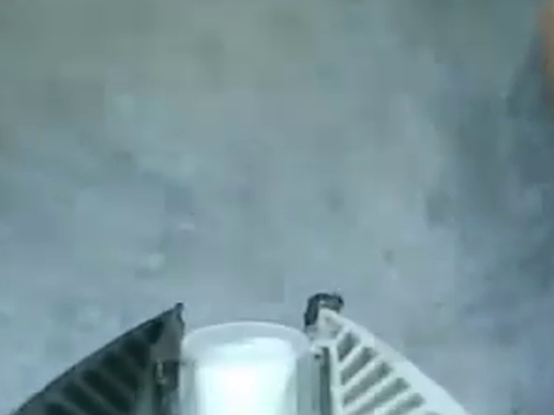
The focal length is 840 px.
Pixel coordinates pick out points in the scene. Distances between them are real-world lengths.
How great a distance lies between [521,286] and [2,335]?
0.465 ft

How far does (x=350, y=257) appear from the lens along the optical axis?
22.0 cm

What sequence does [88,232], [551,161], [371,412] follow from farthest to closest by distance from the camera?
1. [88,232]
2. [551,161]
3. [371,412]

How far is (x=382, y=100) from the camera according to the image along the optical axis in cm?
21.8

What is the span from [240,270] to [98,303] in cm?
4.2

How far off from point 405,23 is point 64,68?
9.3 cm

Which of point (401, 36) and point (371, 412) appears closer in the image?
point (371, 412)

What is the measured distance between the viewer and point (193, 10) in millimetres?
225

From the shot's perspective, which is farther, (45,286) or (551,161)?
(45,286)

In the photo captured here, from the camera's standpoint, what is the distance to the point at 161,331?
128 millimetres

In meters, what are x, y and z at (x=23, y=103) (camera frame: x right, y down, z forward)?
(-0.071, -0.029, 0.234)

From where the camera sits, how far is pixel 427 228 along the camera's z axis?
217mm

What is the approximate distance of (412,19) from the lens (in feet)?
0.708

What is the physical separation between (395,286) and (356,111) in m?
0.046

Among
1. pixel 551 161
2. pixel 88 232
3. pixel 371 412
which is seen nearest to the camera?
pixel 371 412

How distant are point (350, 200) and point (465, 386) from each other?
5.5 centimetres

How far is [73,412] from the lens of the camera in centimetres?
10.9

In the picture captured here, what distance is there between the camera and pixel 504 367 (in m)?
0.214

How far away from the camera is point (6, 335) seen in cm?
23.7

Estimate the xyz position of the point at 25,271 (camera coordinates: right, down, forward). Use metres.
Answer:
(-0.071, 0.018, 0.236)

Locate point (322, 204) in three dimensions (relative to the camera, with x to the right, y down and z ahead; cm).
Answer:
(1.2, -0.1, 22.1)

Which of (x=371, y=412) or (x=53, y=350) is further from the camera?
(x=53, y=350)

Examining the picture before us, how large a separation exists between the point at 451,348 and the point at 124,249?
9.0 centimetres
